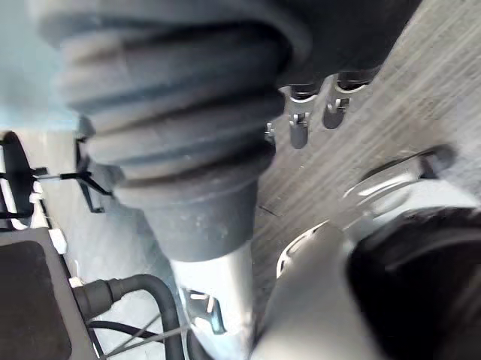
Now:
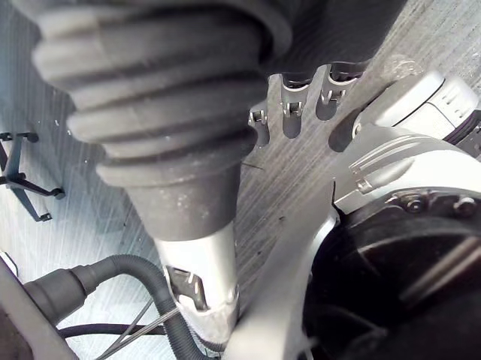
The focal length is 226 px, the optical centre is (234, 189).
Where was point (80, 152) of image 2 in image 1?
hidden
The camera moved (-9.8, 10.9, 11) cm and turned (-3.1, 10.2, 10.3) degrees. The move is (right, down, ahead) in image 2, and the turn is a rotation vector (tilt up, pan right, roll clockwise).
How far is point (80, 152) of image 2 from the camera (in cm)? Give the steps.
Same point in image 1: hidden, so can't triangulate
Estimated depth ≈ 110.6 cm
